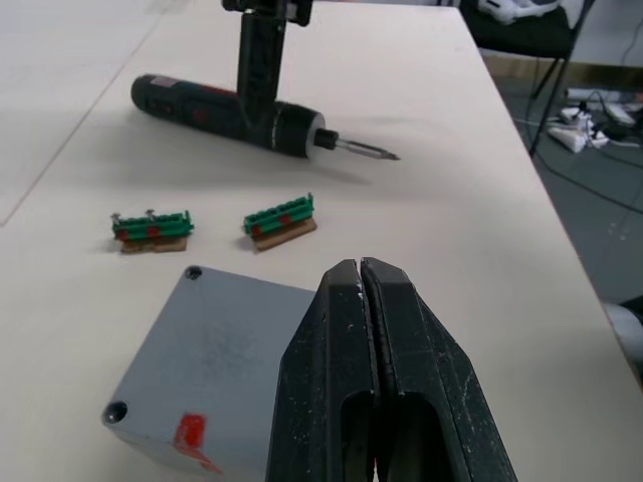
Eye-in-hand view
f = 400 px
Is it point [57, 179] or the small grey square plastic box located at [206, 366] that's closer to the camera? the small grey square plastic box located at [206, 366]
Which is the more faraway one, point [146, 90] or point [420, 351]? point [146, 90]
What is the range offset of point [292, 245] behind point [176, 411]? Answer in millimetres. 126 mm
